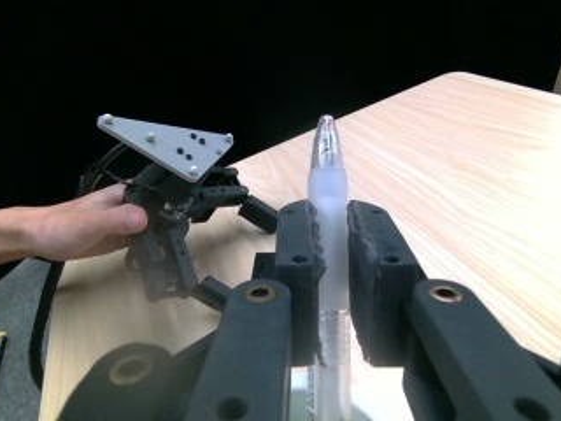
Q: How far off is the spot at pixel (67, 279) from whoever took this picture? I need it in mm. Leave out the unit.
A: 395
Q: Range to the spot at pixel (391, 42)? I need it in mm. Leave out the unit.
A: 953
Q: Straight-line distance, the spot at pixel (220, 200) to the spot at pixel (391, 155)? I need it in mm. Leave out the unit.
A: 207
